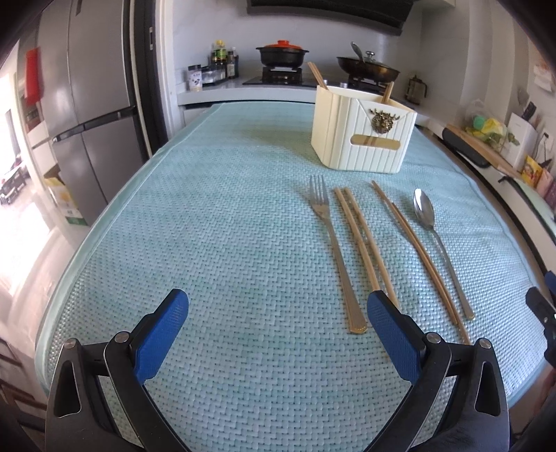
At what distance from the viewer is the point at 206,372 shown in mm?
125

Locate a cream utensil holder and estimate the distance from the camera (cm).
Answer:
(361, 136), 28.8 cm

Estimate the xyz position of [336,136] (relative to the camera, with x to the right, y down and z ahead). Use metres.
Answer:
(0.090, -0.141, 0.291)

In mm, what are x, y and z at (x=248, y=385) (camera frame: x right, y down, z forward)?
(-19, 108, 121)

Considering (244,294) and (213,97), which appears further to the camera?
(213,97)

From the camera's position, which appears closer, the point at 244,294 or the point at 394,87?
the point at 244,294

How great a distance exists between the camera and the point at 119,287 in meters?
0.168

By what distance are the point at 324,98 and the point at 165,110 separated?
2.102ft

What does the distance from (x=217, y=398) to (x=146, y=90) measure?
2.903 feet

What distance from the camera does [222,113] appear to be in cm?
56.3

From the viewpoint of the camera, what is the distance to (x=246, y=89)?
639mm

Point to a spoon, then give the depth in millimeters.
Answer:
(434, 236), 231 millimeters

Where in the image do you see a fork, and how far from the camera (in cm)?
[334,250], 20.9 cm

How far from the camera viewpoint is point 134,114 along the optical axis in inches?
24.78

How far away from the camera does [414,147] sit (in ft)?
1.532

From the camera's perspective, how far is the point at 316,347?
0.467 feet

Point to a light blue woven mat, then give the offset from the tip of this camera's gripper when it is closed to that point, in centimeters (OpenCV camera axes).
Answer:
(209,243), offset (-6.9, -2.1, 8.4)

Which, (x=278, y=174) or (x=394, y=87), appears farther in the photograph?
(x=394, y=87)

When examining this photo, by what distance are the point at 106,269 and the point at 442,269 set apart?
38.2cm

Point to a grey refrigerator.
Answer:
(90, 104)

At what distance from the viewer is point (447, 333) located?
138 mm

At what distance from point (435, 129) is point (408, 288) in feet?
2.544
